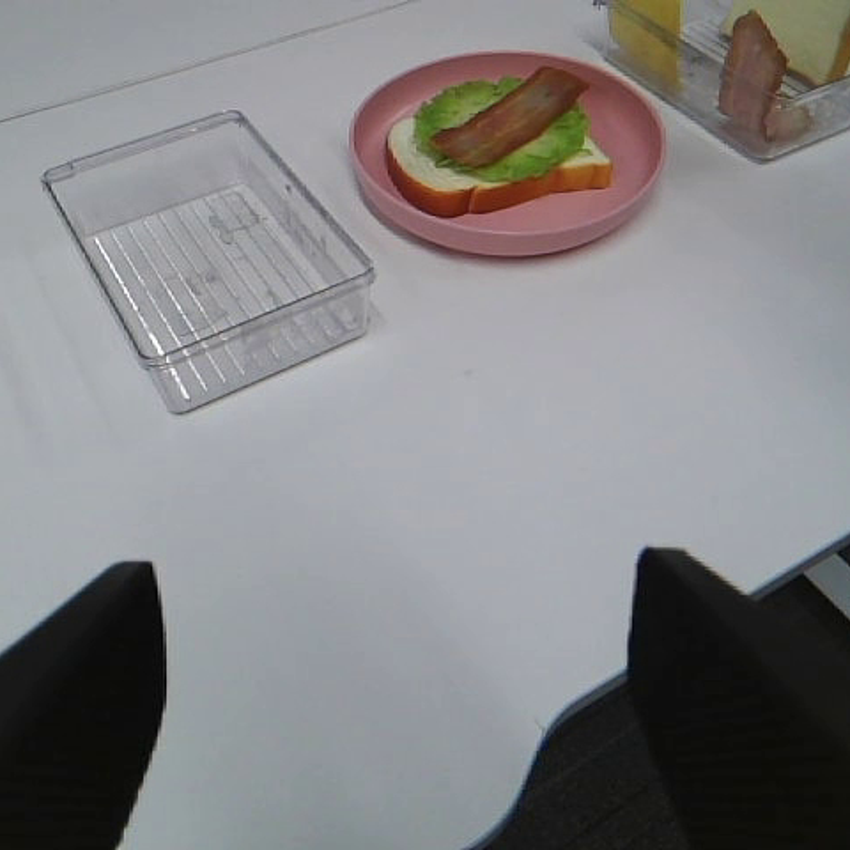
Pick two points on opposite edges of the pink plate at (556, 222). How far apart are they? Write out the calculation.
Real size ≈ 20.5 cm
Opposite edges: (353, 154), (663, 154)
Apparent size = 663 - 353 = 310 px
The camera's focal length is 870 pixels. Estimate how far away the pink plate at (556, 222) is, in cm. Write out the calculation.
Distance from the camera = focal length · real size / apparent size = 870 · 20.5 / 310 = 57.5 cm
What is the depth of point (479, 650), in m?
0.377
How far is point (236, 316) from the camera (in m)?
0.518
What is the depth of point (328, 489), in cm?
43.5
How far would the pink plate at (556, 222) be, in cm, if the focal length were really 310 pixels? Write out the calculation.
Distance from the camera = focal length · real size / apparent size = 310 · 20.5 / 310 = 20.5 cm
